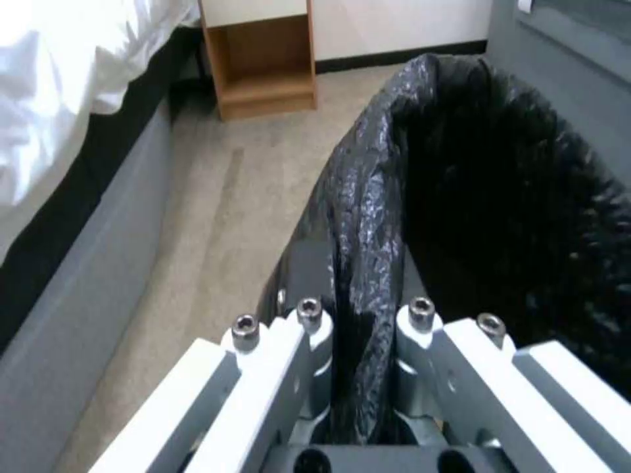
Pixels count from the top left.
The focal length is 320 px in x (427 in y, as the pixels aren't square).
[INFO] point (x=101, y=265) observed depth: 62 centimeters
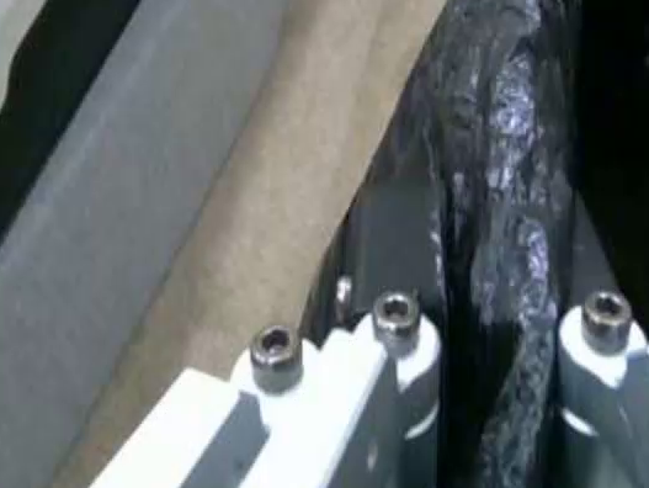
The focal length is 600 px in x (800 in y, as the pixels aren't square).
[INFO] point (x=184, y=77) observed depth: 63 centimeters
